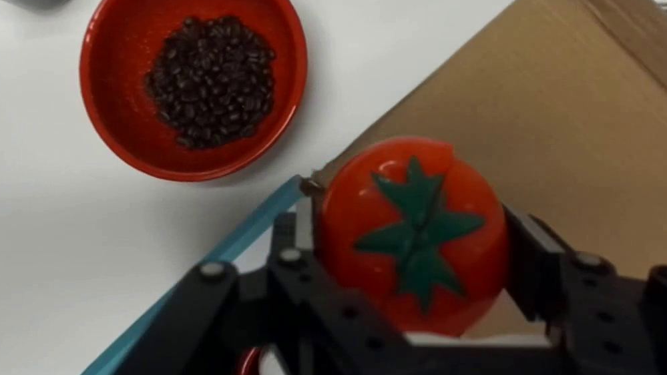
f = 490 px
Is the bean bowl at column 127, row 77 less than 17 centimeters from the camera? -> Nope.
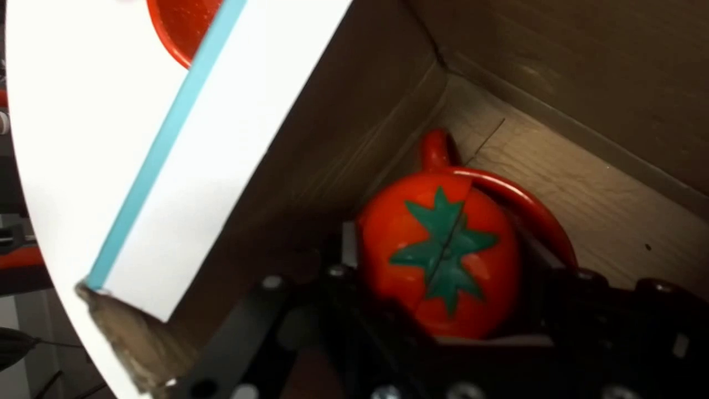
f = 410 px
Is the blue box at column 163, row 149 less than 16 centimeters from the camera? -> Yep.
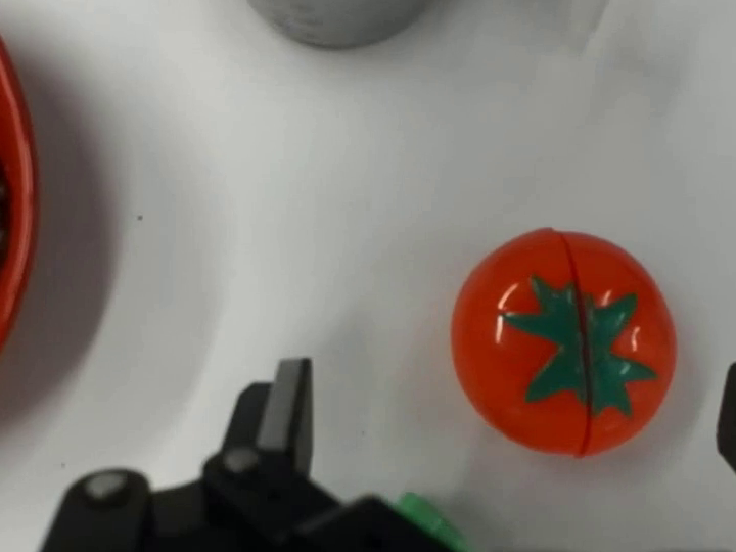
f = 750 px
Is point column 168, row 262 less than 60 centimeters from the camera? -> Yep.
